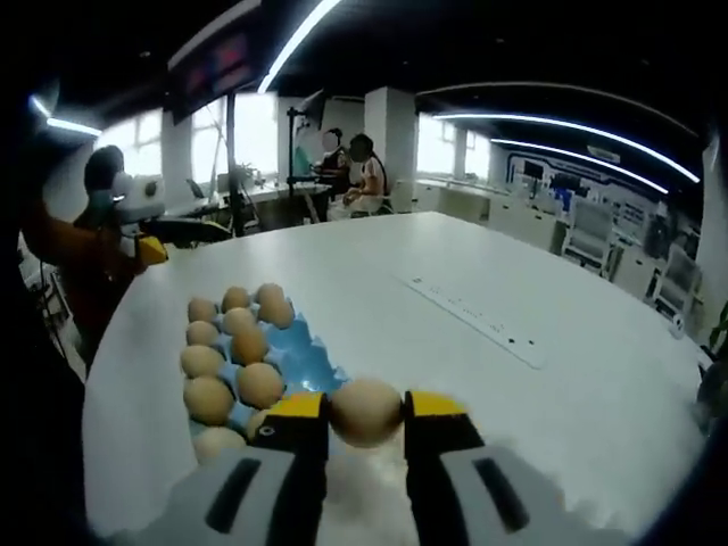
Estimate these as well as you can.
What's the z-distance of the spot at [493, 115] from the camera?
around 357.5 cm
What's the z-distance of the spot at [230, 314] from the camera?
around 22.8 cm
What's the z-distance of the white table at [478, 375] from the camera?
around 22.6 cm
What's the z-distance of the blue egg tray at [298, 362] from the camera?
around 21.2 cm
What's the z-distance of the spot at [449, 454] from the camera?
around 5.3 cm
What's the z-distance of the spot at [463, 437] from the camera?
around 6.2 cm
